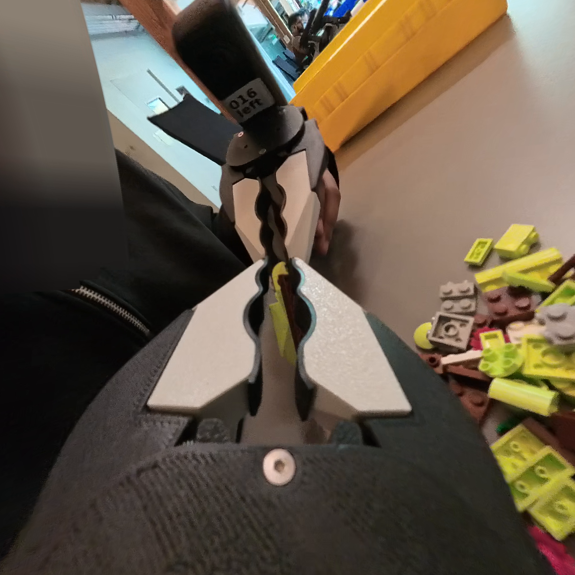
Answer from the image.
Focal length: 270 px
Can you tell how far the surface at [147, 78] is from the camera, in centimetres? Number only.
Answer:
368.0
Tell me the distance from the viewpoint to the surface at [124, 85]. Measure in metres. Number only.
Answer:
3.320
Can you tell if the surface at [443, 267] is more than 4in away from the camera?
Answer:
yes
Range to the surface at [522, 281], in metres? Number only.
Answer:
0.117
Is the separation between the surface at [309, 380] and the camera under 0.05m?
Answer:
no
